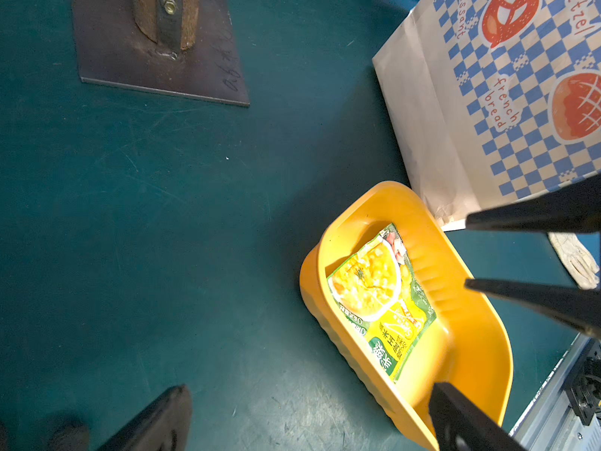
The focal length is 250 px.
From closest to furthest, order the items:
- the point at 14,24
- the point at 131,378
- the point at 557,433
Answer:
the point at 131,378
the point at 14,24
the point at 557,433

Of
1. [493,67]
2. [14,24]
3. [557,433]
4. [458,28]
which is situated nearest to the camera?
[14,24]

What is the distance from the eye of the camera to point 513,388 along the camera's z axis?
1.104ft

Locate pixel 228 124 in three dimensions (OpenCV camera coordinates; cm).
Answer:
(-7.2, -9.4, 26.2)

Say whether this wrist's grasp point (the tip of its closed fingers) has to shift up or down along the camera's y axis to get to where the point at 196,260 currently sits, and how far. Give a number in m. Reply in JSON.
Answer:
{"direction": "up", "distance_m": 0.027}

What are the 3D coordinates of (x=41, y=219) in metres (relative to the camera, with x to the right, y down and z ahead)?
(-0.176, -0.004, 0.181)

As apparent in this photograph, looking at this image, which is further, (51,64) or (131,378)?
(51,64)

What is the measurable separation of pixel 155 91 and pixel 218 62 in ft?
0.24

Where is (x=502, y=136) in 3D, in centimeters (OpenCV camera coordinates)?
(22.4, -9.2, 27.2)

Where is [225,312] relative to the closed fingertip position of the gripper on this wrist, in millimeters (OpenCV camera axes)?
(-67, 14, 118)

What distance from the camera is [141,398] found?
0.570 feet

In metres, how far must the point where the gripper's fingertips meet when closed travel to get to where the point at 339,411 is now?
0.17

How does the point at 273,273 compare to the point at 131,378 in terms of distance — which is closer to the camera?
the point at 131,378

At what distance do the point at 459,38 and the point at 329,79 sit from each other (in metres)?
0.16

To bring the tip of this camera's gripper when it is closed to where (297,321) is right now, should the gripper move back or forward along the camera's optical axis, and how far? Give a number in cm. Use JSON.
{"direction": "forward", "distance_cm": 14.1}

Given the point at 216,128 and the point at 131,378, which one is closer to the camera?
the point at 131,378

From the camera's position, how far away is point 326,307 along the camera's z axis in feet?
0.64

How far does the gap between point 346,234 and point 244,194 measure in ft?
0.39

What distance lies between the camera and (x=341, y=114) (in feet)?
1.11

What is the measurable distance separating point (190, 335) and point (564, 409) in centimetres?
58.0

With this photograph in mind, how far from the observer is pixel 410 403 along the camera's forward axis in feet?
0.84

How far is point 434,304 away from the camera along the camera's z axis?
0.30 metres

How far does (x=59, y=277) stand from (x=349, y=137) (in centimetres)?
30.9

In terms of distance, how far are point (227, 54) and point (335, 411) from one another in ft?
1.16

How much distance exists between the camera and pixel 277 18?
33.7cm

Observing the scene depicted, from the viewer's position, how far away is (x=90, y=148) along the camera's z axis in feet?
0.68

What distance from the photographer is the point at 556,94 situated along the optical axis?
0.23 metres
